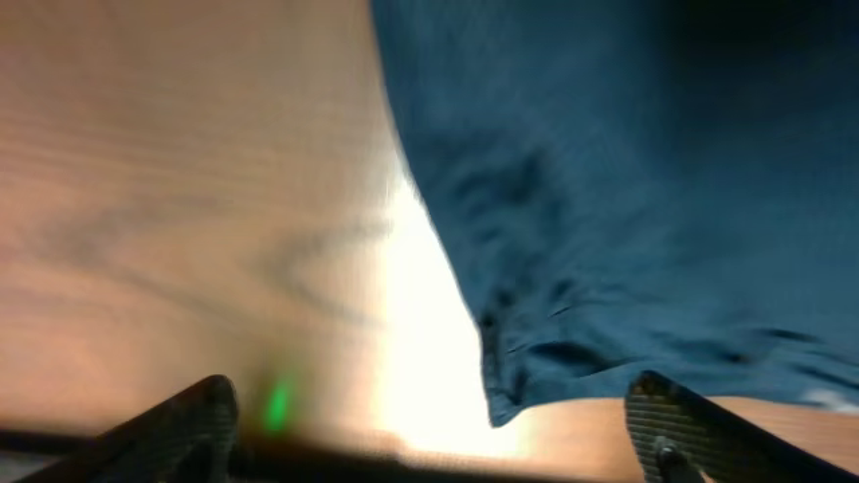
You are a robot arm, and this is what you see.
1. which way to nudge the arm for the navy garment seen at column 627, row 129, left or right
Right.
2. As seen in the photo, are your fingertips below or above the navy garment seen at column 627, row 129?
Below.
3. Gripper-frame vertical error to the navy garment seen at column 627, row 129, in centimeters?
Up 4.1 cm.
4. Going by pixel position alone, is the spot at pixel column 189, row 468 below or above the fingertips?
Below.
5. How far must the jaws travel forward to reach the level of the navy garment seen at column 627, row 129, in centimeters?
8.0 cm.
